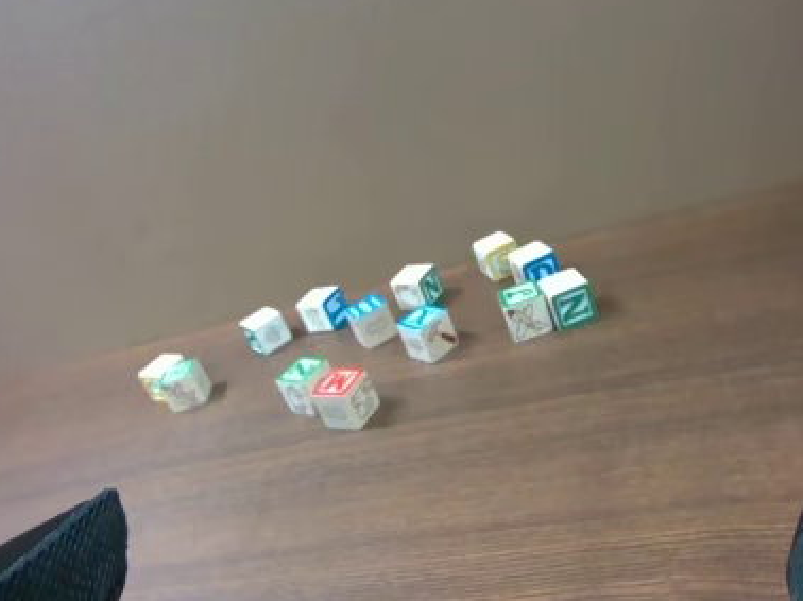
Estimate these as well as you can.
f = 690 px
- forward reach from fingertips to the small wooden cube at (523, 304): 364 millimeters.
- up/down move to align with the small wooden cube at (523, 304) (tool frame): 143 millimeters down.
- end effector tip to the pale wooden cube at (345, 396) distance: 368 millimeters.
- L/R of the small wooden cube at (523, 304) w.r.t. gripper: Right.
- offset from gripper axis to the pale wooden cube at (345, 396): 77 millimeters left, then 184 millimeters down.
